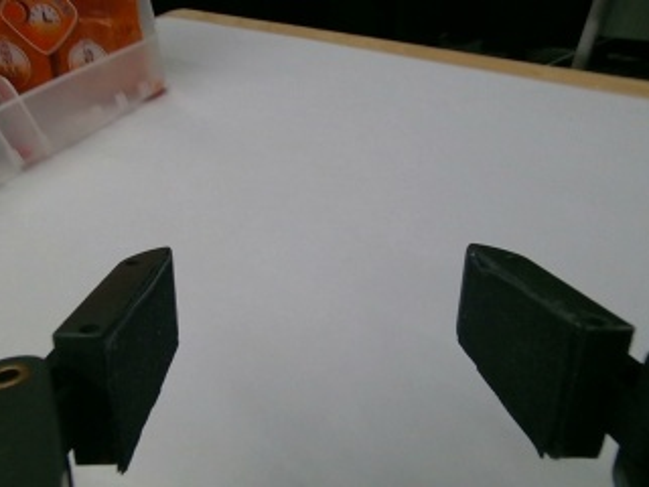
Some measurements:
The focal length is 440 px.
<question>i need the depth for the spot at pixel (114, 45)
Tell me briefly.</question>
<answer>In camera coordinates, the spot at pixel (114, 45) has a depth of 365 millimetres.</answer>
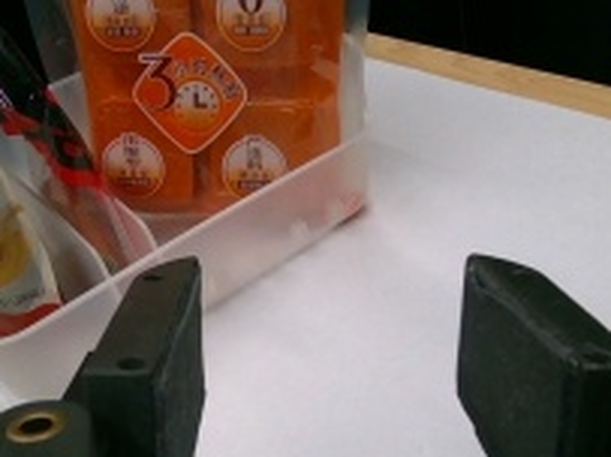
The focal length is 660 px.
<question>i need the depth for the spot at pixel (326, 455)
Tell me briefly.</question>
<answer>In camera coordinates, the spot at pixel (326, 455) has a depth of 244 millimetres.</answer>
